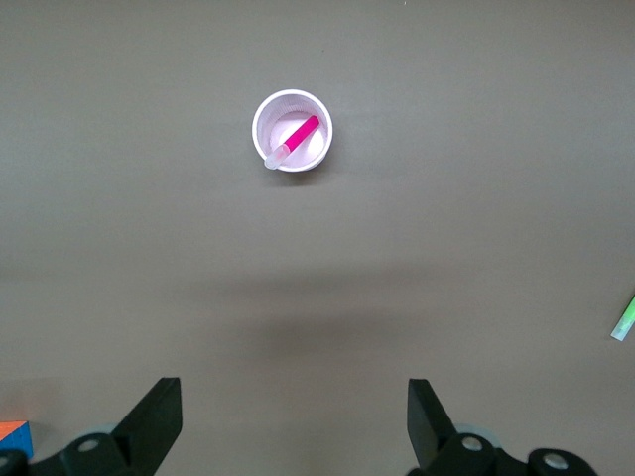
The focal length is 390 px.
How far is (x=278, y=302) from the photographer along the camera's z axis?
550 millimetres

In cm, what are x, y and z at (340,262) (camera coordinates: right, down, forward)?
(2.8, 2.8, 54.2)

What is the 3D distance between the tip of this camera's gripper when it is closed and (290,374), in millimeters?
423

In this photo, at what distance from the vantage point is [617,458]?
0.58 meters

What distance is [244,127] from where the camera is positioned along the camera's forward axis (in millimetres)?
517

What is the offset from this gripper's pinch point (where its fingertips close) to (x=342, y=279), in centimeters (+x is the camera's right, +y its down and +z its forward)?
(4.2, -1.0, 38.1)

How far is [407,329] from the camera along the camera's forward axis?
1.820 ft

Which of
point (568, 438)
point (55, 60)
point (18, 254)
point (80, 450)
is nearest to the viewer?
point (80, 450)

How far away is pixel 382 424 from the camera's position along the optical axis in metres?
0.58

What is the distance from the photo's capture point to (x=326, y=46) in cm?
50.2

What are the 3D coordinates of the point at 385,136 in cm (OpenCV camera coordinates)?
(8.7, -14.3, 51.7)

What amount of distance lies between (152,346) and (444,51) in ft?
1.90

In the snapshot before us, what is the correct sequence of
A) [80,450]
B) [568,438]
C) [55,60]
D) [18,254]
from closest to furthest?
[80,450]
[55,60]
[18,254]
[568,438]

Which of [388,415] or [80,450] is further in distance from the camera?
[388,415]

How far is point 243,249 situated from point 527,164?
408 millimetres

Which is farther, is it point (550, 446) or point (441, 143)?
point (550, 446)

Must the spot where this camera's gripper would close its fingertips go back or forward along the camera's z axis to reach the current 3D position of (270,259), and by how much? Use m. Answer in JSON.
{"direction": "forward", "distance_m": 0.377}

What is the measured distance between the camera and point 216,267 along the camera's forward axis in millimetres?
543

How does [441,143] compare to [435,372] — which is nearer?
[441,143]

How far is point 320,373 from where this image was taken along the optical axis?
56.5cm

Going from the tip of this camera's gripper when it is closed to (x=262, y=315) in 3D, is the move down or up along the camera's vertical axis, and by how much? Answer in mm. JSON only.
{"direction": "down", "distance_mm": 43}

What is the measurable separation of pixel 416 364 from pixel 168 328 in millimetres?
365

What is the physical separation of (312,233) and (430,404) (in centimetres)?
41.7

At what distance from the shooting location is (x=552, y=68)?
504 mm

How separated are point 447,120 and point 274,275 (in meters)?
0.32

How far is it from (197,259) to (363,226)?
0.778ft

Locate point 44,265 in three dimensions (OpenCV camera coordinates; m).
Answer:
(-0.395, 0.033, 0.544)
